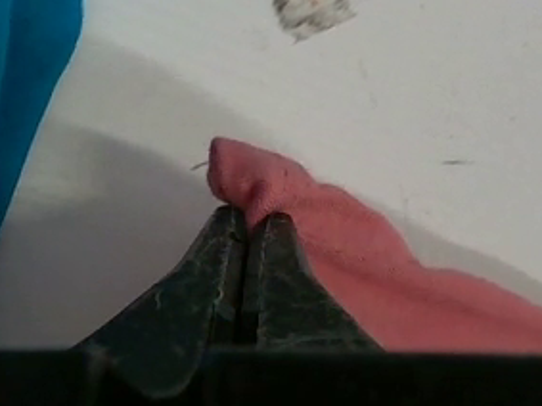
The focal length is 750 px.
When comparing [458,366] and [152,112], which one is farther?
[152,112]

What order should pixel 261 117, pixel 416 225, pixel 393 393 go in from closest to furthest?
1. pixel 393 393
2. pixel 261 117
3. pixel 416 225

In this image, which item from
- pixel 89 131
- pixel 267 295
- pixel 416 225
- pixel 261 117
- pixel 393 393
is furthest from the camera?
pixel 416 225

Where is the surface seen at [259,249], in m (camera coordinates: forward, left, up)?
(0.120, 0.002, -0.007)

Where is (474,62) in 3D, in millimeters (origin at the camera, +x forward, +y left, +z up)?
(243, -67, 46)

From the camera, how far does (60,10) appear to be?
0.167 meters

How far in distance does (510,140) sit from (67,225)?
14.8 cm

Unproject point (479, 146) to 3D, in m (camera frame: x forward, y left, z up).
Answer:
(0.243, -0.068, 0.018)

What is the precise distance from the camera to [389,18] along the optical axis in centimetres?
22.7

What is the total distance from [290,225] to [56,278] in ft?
0.229

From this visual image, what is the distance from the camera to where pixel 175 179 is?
0.193 metres

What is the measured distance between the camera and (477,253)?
0.790 feet

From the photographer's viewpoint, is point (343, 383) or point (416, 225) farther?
point (416, 225)

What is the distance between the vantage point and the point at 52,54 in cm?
16.9

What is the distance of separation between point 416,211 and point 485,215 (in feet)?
0.093

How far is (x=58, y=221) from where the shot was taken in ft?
0.585

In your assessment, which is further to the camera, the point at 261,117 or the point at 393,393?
the point at 261,117

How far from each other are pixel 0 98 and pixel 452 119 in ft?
0.459

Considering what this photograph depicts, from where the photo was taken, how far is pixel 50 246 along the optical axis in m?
0.178

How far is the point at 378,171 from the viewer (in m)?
0.223

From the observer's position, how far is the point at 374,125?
223mm

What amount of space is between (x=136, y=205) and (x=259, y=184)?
0.049m

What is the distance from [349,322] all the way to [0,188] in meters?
0.102
